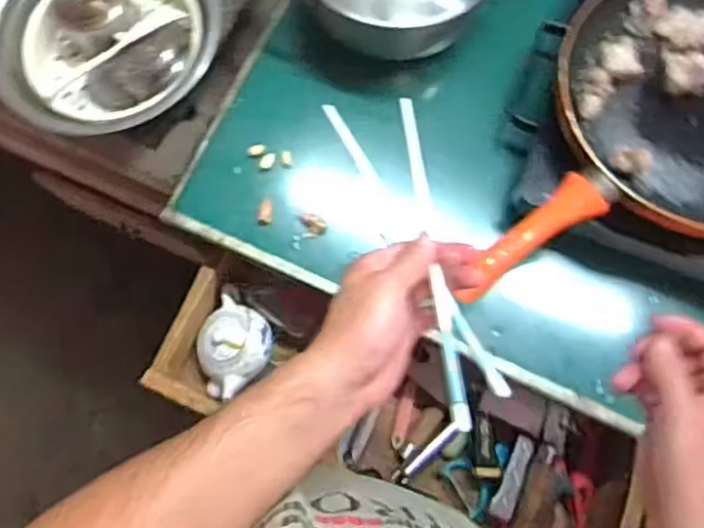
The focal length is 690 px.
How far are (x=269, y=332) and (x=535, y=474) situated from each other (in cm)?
33.5

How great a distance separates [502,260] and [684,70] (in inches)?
11.88

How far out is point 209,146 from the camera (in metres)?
0.79

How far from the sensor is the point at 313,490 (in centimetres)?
53.4

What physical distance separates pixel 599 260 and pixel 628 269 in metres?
0.03

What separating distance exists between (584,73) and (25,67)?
633 millimetres

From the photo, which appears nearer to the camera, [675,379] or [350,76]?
[675,379]

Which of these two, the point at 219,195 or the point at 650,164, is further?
the point at 219,195

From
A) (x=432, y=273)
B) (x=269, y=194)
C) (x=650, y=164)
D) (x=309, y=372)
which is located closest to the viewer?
(x=309, y=372)

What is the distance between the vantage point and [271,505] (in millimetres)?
454

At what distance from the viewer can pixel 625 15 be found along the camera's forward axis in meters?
0.74

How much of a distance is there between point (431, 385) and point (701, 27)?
0.50 m

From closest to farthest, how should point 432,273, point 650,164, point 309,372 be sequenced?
point 309,372, point 432,273, point 650,164

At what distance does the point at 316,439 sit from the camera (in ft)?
1.51

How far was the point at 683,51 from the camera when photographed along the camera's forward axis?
2.345 feet

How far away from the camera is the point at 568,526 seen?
86.2cm

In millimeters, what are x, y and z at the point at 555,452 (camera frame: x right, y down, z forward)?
(220, 199, 821)

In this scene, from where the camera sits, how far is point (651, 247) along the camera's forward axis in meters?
0.73

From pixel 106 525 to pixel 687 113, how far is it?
639mm

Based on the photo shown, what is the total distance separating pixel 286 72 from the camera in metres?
0.83

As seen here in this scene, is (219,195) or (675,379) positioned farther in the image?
(219,195)

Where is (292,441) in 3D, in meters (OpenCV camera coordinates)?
(-0.039, 0.107, 0.451)

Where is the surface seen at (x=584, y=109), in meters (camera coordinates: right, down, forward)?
(0.236, -0.161, 0.707)
